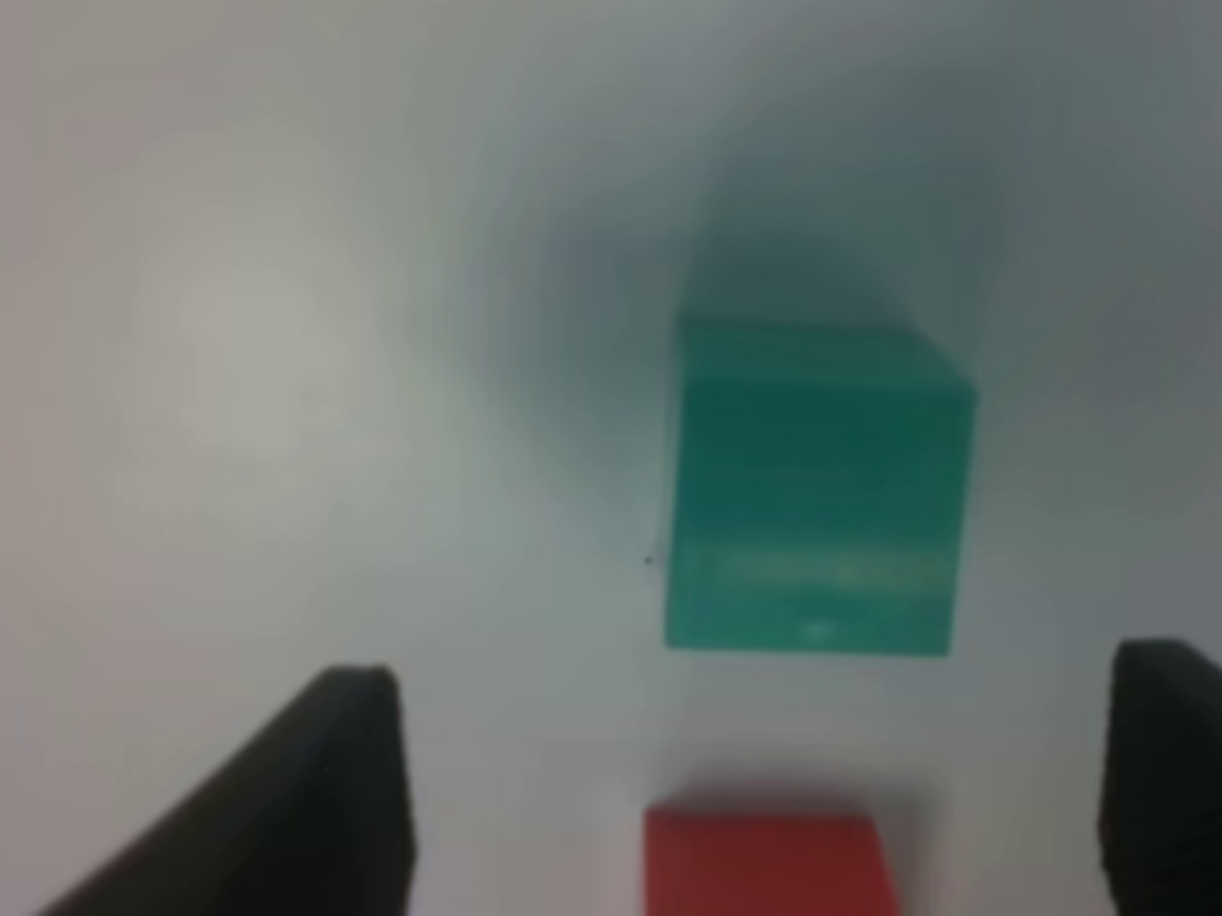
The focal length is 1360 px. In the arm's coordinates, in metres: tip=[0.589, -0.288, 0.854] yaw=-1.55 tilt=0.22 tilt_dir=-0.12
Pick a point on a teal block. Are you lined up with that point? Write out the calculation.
Teal block: at (824, 450)
Spot straight below the gripper: (701, 509)
Offset right in the image ~ 0.017 m
Offset up in the image ~ 0.008 m
Image right, in the arm's axes = (cos(yaw), sin(yaw)) = (cos(-1.55), sin(-1.55)) = (0.021, -1.000)
Image up, in the arm's axes = (-sin(yaw), cos(yaw)) = (1.000, 0.021)
Move = offset right * image right + offset up * image up = 0.017 * (0.021, -1.000) + 0.008 * (1.000, 0.021) = (0.008, -0.017) m
New position = tip + move = (0.589, -0.288) + (0.008, -0.017) = (0.597, -0.305) m
Distance to move = sqrt(0.008**2 + (-0.017)**2) = 0.019 m
Lined up (within 0.02 m)? 0.019 < 0.02, so yes
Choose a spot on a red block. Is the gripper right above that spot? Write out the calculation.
Red block: at (715, 864)
Spot straight below the gripper: (701, 509)
Offset right in the image ~ 0.003 m
Offset up in the image ~ -0.067 m
Image right, in the arm's axes = (cos(yaw), sin(yaw)) = (cos(-1.55), sin(-1.55)) = (0.021, -1.000)
Image up, in the arm's axes = (-sin(yaw), cos(yaw)) = (1.000, 0.021)
Move = offset right * image right + offset up * image up = 0.003 * (0.021, -1.000) + (-0.067) * (1.000, 0.021) = (-0.067, -0.004) m
New position = tip + move = (0.589, -0.288) + (-0.067, -0.004) = (0.522, -0.292) m
Distance to move = sqrt((-0.067)**2 + (-0.004)**2) = 0.067 m
Lined up (within 0.02 m)? 0.067 >= 0.02, so no
